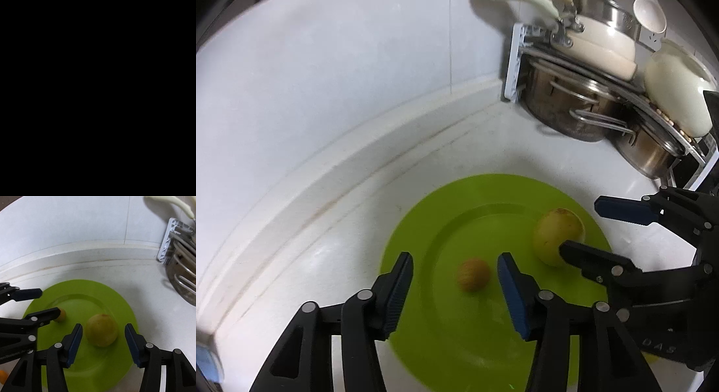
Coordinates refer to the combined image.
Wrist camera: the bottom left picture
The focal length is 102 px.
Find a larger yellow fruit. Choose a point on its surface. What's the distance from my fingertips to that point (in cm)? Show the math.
Where the fingertips would meet: pixel (104, 326), depth ≈ 12.9 cm
Larger yellow fruit: pixel (101, 330), depth ≈ 12.9 cm
Forward = object depth − fingertip depth = 12.9 − 12.9 = 0.0 cm
Right of the fingertips ≈ -0.4 cm
Down from the fingertips ≈ 0.6 cm
Distance = √(forward² + right² + down²) = √(0.0² + (-0.4)² + 0.6²) = 0.7 cm
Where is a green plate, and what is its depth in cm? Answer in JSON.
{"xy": [85, 290], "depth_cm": 20.9}
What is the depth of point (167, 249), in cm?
25.1
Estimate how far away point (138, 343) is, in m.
0.075
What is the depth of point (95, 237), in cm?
24.6
